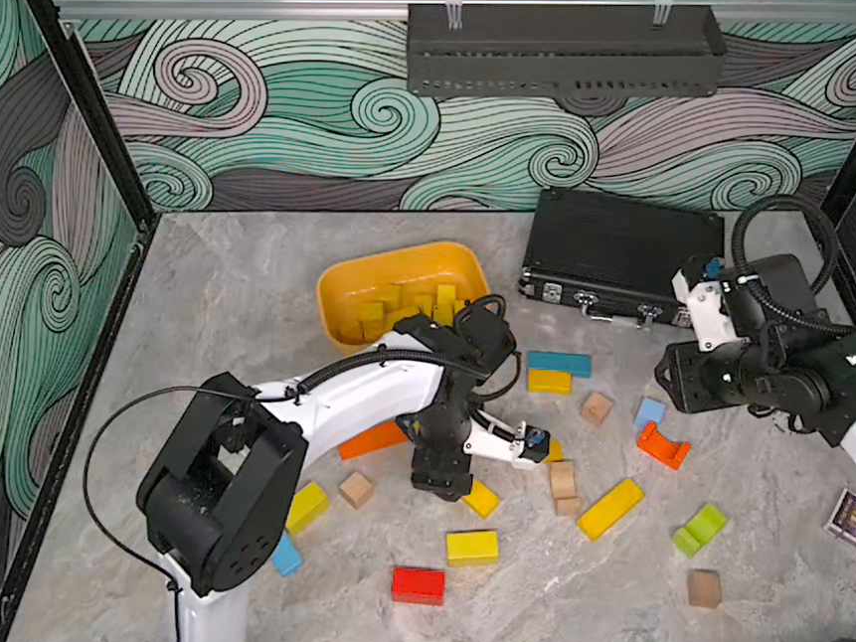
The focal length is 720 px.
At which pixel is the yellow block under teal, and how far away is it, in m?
(540, 383), 1.017 m
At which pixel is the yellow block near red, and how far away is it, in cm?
(476, 549), 84.6 cm
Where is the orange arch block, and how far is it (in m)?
(651, 440), 0.953 m
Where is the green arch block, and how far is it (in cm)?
(708, 525), 86.8 cm
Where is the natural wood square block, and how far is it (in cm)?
(597, 407), 97.3 cm
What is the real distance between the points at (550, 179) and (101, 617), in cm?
88.5
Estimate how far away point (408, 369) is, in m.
0.620
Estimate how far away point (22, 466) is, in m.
0.941
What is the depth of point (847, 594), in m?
0.842
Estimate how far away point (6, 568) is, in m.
0.903
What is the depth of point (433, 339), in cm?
67.0
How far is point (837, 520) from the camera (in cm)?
87.9
